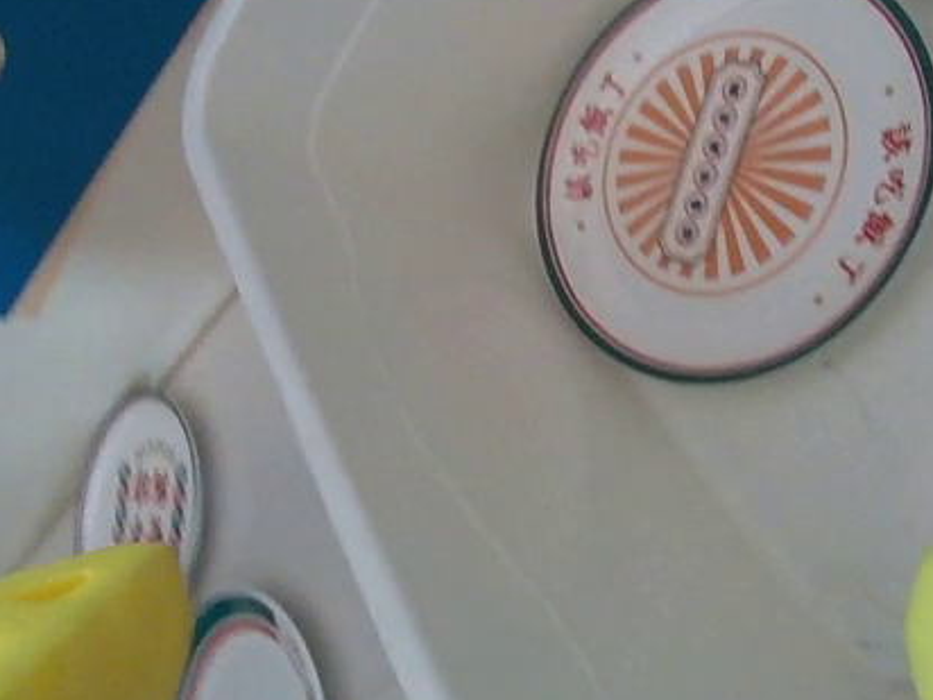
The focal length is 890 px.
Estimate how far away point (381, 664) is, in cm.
46.8
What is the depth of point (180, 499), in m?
0.622
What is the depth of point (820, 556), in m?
0.329
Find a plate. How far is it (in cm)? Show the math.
Location: (739, 159)
Opposite edges: (580, 323), (898, 4)
Size in the image = √((898 − 580)² + (323 − 4)²) = 450 px
Real size ≈ 18.3 cm
Distance = focal length × real size ÷ size in the image = 890 × 18.3 ÷ 450 = 36.2 cm
